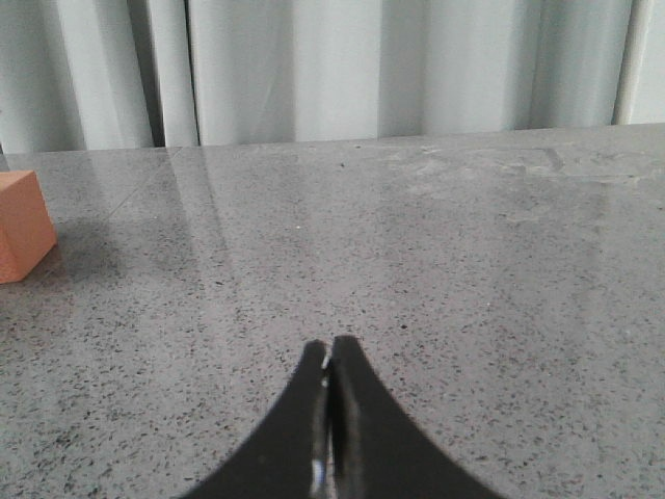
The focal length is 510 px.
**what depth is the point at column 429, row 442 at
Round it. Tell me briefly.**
About 3 inches from the camera.

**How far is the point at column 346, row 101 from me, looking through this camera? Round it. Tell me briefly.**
The depth is 25 inches.

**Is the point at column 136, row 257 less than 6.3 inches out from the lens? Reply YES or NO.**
NO

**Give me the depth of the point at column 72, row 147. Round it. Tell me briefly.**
Estimated at 28 inches.

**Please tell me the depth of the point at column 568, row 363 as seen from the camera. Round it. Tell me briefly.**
I'd say 10 inches.

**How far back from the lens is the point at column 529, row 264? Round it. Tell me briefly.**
13 inches, roughly.

